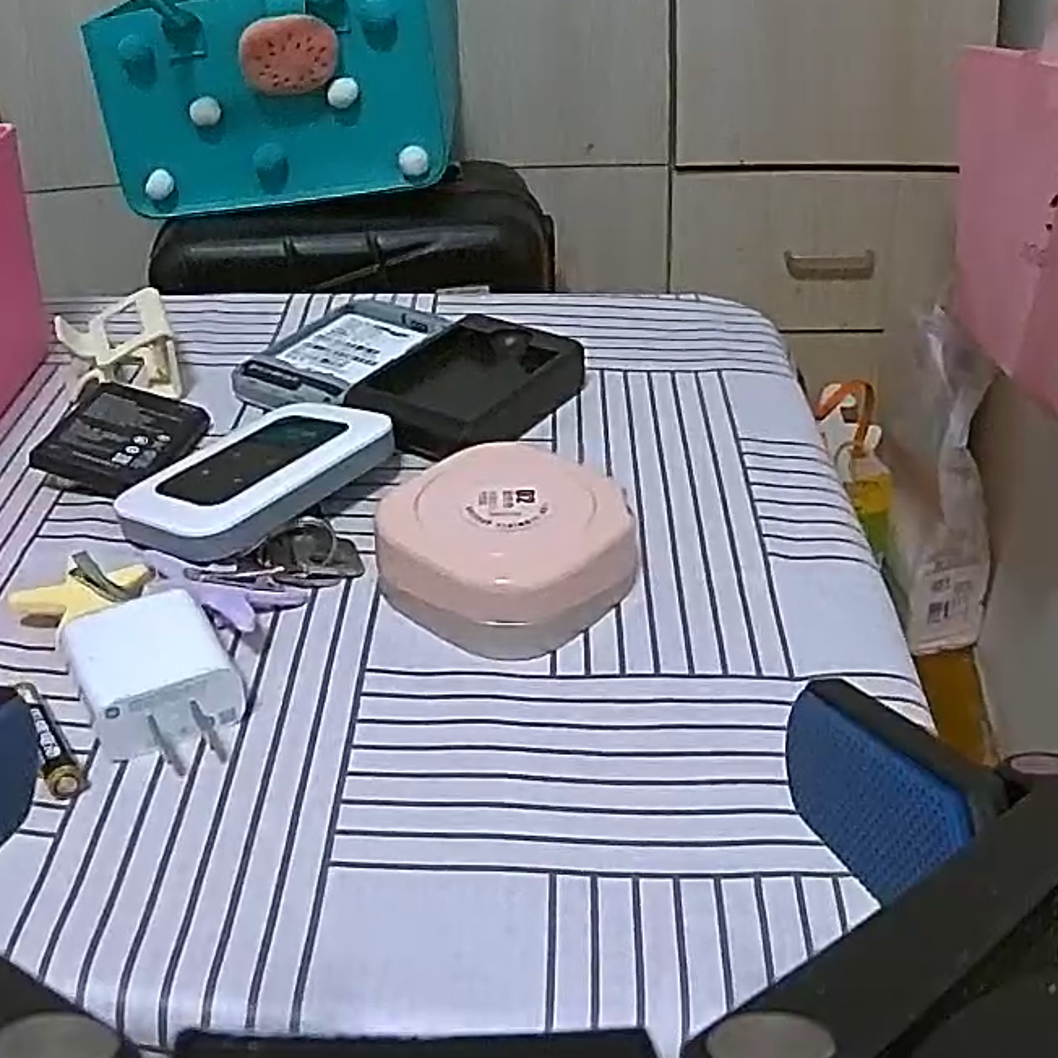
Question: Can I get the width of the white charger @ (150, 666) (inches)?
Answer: 1.7 inches

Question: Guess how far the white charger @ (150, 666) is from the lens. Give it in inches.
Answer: 13.0 inches

